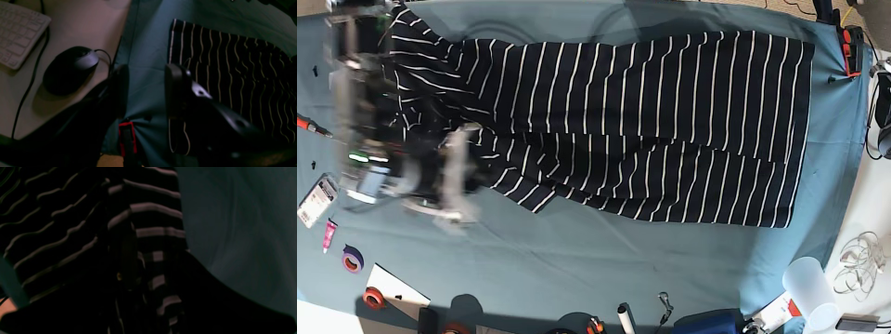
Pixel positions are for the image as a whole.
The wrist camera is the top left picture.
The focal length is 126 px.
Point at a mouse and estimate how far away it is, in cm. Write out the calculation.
Pixel: (69, 67)
Edge pixels: (50, 92), (88, 48)
Apparent span = √((88 − 50)² + (92 − 48)²) = 58 px
Physical span ≈ 10.3 cm
Depth = focal length × physical span ÷ apparent span = 126 × 10.3 ÷ 58 = 22.4 cm
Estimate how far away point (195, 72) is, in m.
0.289
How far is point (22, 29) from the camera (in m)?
0.238
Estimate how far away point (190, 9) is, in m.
0.366
